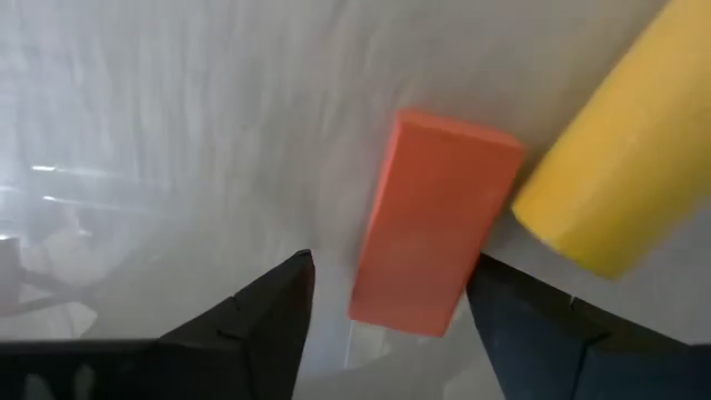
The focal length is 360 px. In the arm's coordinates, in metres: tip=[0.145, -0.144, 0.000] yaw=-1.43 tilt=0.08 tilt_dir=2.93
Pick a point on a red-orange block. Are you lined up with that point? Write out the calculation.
Red-orange block: at (433, 236)
Where the gripper would land: (392, 266)
Offset right in the image: about 0.009 m
Offset up in the image: about 0.019 m
Image right, in the arm's axes = (cos(yaw), sin(yaw)) = (cos(-1.43), sin(-1.43)) = (0.140, -0.990)
Image up, in the arm's axes = (-sin(yaw), cos(yaw)) = (0.990, 0.140)
Move = offset right * image right + offset up * image up = 0.009 * (0.140, -0.990) + 0.019 * (0.990, 0.140) = (0.020, -0.006) m
New position = tip + move = (0.145, -0.144) + (0.020, -0.006) = (0.165, -0.150) m
Length of the move = sqrt(0.020^2 + (-0.006)^2) = 0.021 m
Lined up (within 0.02 m)? 0.021 >= 0.02, so no
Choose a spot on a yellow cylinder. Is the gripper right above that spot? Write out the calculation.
Yellow cylinder: at (622, 167)
Where the gripper would land: (392, 266)
Offset right in the image: about 0.042 m
Offset up in the image: about 0.040 m
Image right, in the arm's axes = (cos(yaw), sin(yaw)) = (cos(-1.43), sin(-1.43)) = (0.140, -0.990)
Image up, in the arm's axes = (-sin(yaw), cos(yaw)) = (0.990, 0.140)
Move = offset right * image right + offset up * image up = 0.042 * (0.140, -0.990) + 0.040 * (0.990, 0.140) = (0.045, -0.036) m
New position = tip + move = (0.145, -0.144) + (0.045, -0.036) = (0.190, -0.180) m
Length of the move = sqrt(0.045^2 + (-0.036)^2) = 0.058 m
Lined up (within 0.02 m)? 0.058 >= 0.02, so no
